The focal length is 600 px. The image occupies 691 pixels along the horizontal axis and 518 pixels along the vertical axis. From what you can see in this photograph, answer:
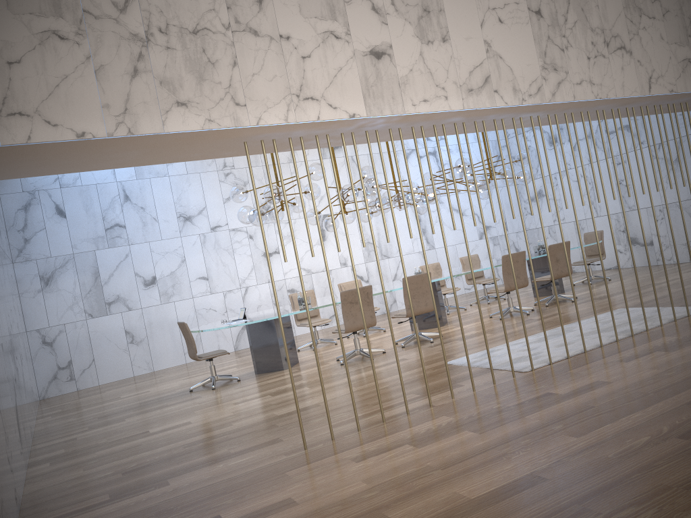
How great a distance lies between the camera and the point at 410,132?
5.89 metres

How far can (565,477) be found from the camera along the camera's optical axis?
3238mm

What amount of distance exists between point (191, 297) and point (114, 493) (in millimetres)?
7680

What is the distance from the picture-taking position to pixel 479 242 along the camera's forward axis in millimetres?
15304

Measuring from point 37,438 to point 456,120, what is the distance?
20.1 feet

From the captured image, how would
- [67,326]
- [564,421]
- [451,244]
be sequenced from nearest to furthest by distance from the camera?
[564,421] < [67,326] < [451,244]

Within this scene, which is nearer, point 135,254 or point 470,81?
point 470,81

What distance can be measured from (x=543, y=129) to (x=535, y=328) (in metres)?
8.41

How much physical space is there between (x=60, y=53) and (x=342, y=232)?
9915 millimetres

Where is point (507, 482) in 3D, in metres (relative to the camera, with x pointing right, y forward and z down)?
(0.90, 3.32, 1.24)

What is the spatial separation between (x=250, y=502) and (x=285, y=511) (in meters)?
0.36

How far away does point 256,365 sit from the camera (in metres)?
8.80

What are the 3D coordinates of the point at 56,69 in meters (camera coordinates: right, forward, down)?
(-1.87, 3.88, -1.23)

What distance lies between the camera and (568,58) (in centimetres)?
594

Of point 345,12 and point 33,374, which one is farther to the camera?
point 33,374

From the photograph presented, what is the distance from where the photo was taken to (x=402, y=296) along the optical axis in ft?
46.5

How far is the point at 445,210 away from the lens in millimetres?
14932

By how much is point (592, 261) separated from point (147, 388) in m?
8.58

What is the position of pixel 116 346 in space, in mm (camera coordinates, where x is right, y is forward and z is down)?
(-4334, 11321, 1653)

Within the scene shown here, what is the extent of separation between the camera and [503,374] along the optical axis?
5.83 meters

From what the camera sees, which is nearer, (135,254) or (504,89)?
(504,89)

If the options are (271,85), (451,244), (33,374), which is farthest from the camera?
(451,244)

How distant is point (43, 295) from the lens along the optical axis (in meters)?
10.9
